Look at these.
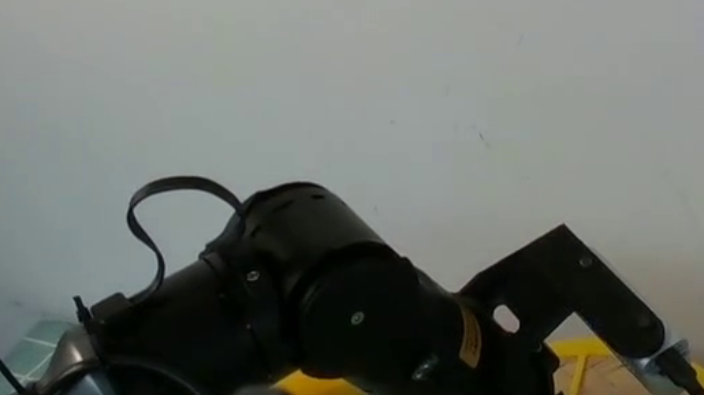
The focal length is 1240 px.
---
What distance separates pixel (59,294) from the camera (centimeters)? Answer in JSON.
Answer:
{"value_cm": 112.7}
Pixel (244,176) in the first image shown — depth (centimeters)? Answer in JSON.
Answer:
{"value_cm": 89.8}
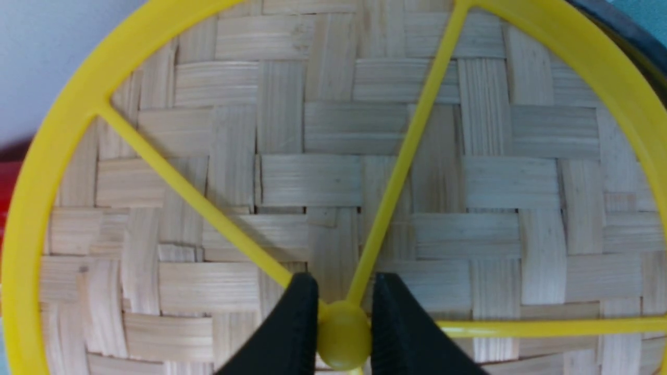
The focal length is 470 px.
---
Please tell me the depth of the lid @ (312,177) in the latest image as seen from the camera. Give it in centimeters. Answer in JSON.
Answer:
{"value_cm": 12.7}
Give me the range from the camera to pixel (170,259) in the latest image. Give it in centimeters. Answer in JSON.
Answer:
{"value_cm": 12.8}
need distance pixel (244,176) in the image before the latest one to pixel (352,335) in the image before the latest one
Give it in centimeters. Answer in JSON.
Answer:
{"value_cm": 41.0}
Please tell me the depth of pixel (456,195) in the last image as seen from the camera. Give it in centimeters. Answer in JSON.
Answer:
{"value_cm": 12.6}
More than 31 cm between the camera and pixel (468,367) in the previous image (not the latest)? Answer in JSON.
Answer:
{"value": true}
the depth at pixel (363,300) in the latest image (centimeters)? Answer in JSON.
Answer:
{"value_cm": 11.7}
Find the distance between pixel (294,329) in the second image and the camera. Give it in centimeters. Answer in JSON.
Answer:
{"value_cm": 8.8}
